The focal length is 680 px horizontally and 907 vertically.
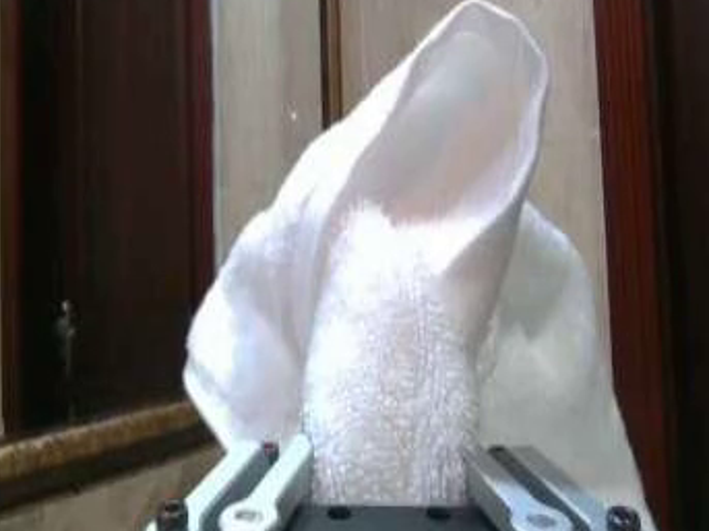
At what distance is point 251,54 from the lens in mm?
1229

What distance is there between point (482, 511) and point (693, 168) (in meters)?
0.884

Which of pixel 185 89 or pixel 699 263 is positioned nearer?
pixel 699 263

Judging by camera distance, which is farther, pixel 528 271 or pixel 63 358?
pixel 63 358

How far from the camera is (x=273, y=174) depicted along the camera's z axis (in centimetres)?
118.2

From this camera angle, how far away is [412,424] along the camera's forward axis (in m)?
0.182

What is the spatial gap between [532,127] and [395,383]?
80mm

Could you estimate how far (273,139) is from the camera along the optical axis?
3.944 feet

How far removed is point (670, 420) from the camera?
84.9 cm

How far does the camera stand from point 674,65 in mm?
927

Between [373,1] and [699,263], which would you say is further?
[373,1]

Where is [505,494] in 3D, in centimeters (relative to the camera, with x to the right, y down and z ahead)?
(3.3, 3.8, 15.2)

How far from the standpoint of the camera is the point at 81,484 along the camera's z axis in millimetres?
640

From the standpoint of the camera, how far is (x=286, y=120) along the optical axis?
118.9cm

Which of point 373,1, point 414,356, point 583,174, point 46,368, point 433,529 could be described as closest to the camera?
point 433,529

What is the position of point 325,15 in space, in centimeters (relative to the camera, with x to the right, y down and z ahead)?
(-4.3, -28.1, 99.2)

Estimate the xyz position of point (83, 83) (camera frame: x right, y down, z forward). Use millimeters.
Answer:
(-664, -336, 1627)

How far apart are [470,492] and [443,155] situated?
0.084 metres

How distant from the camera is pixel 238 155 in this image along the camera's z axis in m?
1.244

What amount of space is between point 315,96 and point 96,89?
0.717m

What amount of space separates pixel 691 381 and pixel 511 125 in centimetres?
81.1

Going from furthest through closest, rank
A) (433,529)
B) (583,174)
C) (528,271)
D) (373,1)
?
(373,1) → (583,174) → (528,271) → (433,529)

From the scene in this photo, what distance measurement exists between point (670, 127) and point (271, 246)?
31.97 inches
